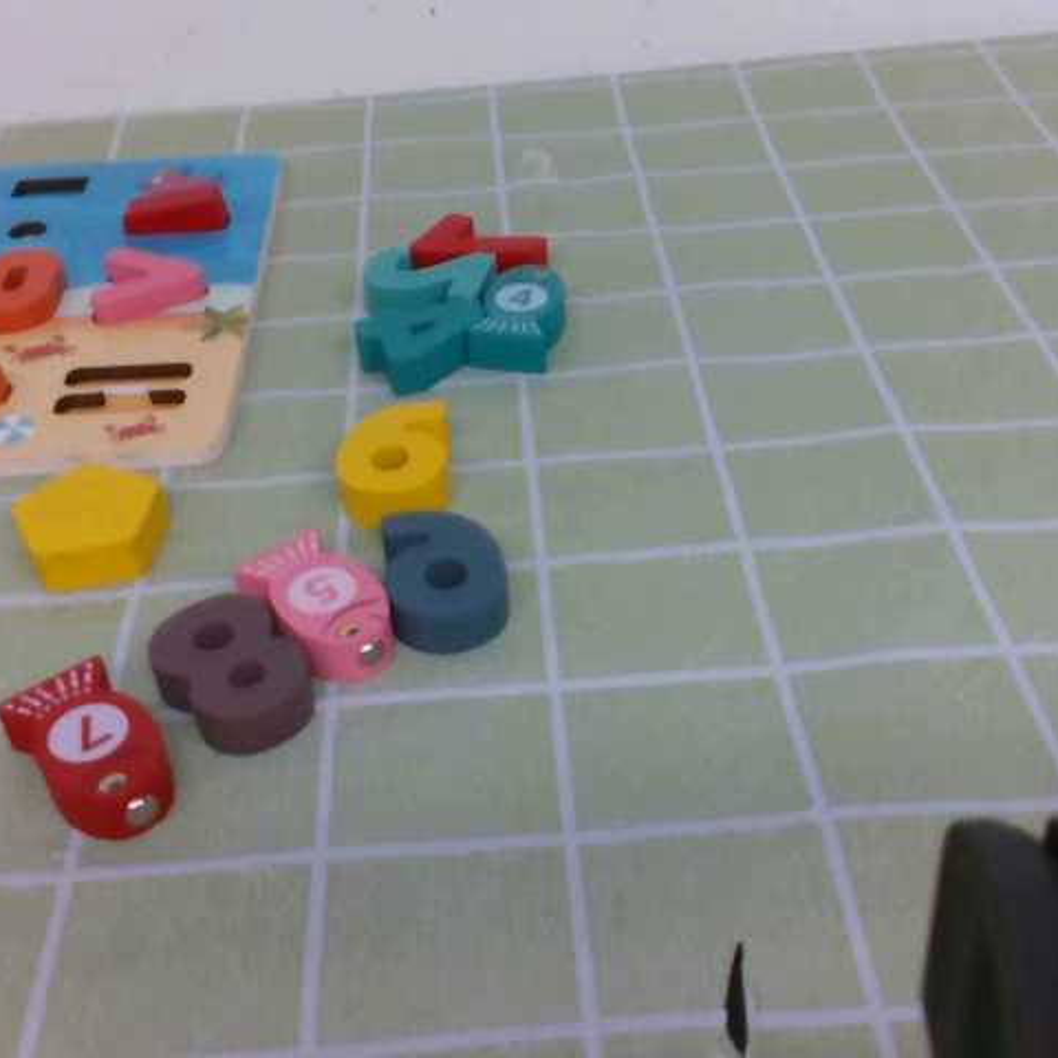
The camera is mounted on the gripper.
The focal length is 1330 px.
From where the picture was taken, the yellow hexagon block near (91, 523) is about 33.1 cm away.
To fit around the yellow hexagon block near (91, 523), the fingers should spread 3.5 cm.
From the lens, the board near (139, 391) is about 39.1 cm away.
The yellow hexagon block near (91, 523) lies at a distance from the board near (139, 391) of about 7.2 cm.
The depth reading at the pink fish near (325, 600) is 30.9 cm.
